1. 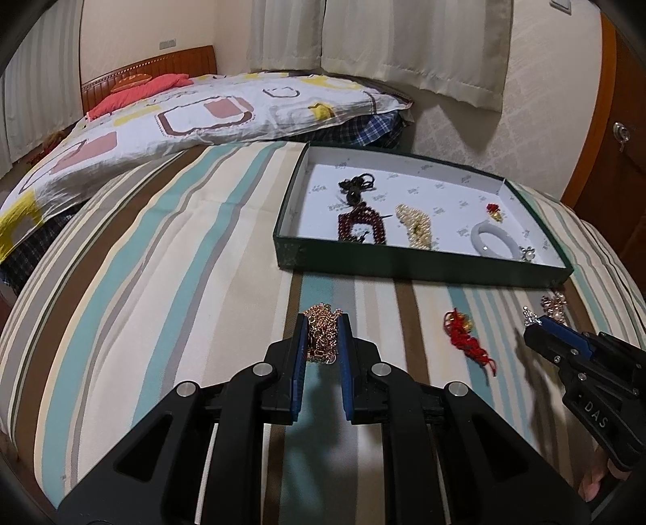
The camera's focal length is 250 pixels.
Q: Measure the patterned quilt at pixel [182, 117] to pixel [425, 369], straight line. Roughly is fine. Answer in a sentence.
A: The real-world distance between the patterned quilt at pixel [182, 117] and pixel [425, 369] is approximately 701 mm.
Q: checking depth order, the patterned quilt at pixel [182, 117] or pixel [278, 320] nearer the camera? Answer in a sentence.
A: Depth-wise, of the patterned quilt at pixel [182, 117] and pixel [278, 320], the nearer is pixel [278, 320].
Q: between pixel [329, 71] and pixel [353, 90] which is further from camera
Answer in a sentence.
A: Comparing pixel [353, 90] and pixel [329, 71], the more distant object is pixel [329, 71].
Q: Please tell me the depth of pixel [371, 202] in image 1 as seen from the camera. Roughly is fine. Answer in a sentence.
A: The range from the camera to pixel [371, 202] in image 1 is 277 mm.
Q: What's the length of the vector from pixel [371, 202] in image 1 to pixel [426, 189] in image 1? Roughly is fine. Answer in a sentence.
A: The 3D distance between pixel [371, 202] in image 1 and pixel [426, 189] in image 1 comes to 102 mm.
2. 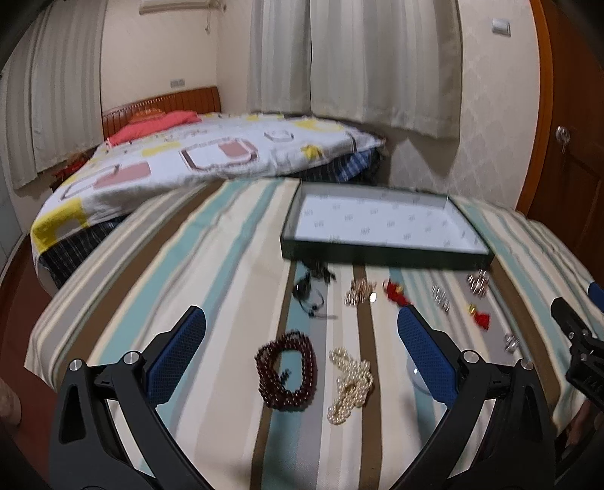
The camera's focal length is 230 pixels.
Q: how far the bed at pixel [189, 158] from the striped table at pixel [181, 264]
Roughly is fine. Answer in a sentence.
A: The distance from the bed at pixel [189, 158] to the striped table at pixel [181, 264] is 507 mm.
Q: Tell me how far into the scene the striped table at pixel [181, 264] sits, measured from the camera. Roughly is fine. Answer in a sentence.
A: The image puts the striped table at pixel [181, 264] at a depth of 298 mm.
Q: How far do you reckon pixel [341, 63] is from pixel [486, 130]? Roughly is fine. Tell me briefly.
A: The straight-line distance between pixel [341, 63] and pixel [486, 130] is 762 mm.
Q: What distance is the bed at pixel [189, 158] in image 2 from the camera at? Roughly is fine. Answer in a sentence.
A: Relative to the camera, the bed at pixel [189, 158] in image 2 sits at a depth of 655 mm.
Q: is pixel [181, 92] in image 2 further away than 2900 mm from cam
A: No
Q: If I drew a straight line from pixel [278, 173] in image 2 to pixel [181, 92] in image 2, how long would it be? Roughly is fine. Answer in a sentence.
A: The segment joining pixel [278, 173] in image 2 and pixel [181, 92] in image 2 has a length of 2218 mm.
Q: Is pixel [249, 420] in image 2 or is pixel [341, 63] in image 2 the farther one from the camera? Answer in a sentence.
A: From the camera's viewpoint, the farther of pixel [249, 420] in image 2 and pixel [341, 63] in image 2 is pixel [341, 63] in image 2.
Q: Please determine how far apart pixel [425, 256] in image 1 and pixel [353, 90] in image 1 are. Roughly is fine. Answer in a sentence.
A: The actual distance between pixel [425, 256] in image 1 and pixel [353, 90] in image 1 is close to 855 mm.
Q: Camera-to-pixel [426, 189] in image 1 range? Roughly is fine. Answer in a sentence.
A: Measured from the camera, pixel [426, 189] in image 1 is 315 mm away.
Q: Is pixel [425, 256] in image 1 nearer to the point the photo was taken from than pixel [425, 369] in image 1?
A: No
